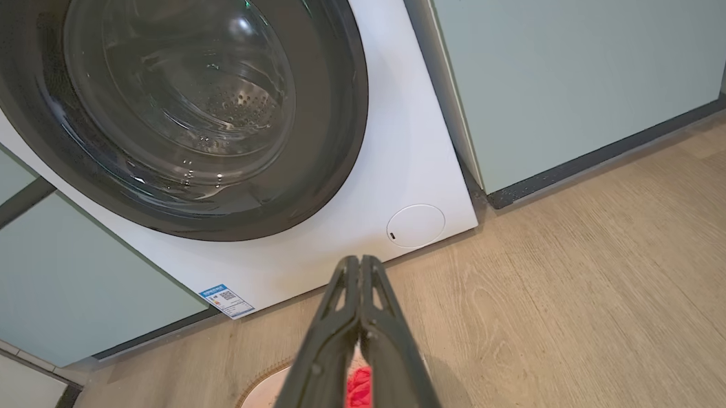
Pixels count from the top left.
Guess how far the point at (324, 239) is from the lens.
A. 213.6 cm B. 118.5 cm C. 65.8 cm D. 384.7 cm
C
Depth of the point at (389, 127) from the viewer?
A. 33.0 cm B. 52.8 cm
B
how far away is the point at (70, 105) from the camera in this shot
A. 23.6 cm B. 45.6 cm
B
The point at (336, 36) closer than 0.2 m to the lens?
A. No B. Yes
A
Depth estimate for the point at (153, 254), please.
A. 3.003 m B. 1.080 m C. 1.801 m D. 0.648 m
D
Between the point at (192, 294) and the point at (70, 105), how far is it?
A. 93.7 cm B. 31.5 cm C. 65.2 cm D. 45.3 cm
D
